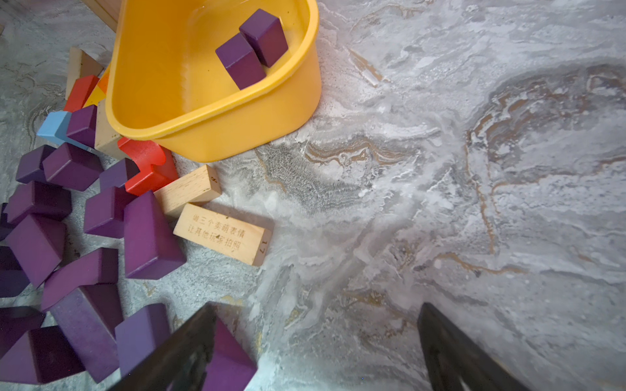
Distance from the fingertips to the long purple brick located at (x=88, y=312): 187 millimeters.
